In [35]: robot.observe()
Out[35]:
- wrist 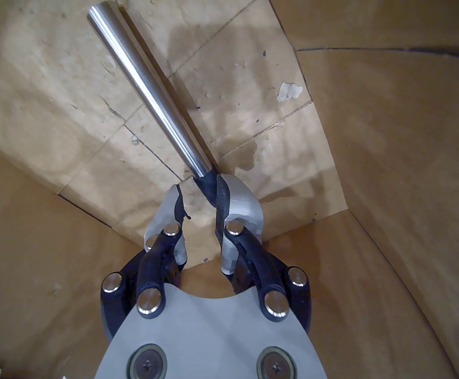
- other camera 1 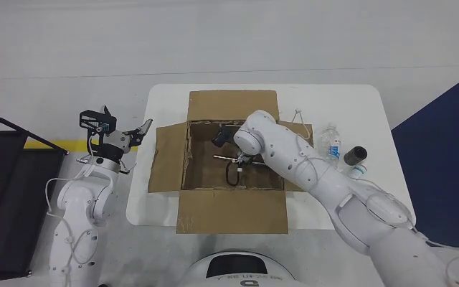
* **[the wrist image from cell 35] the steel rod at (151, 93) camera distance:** 0.099 metres
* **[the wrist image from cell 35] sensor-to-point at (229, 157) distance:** 0.137 metres
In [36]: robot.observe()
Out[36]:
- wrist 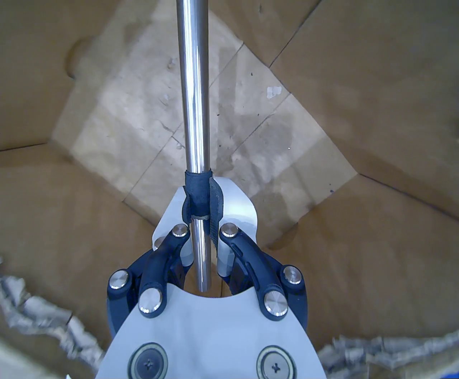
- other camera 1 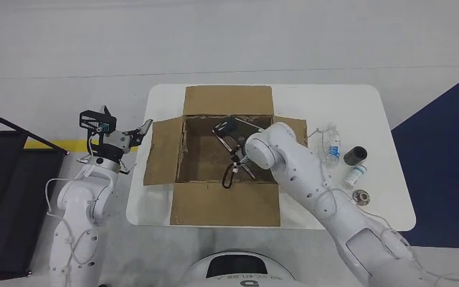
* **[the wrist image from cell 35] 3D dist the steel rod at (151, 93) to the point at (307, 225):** 0.182 metres
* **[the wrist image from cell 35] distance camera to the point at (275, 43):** 0.092 metres
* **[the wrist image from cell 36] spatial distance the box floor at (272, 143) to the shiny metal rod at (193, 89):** 0.110 metres
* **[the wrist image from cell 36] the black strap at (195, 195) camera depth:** 0.113 metres
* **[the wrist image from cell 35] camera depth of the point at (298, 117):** 0.115 metres
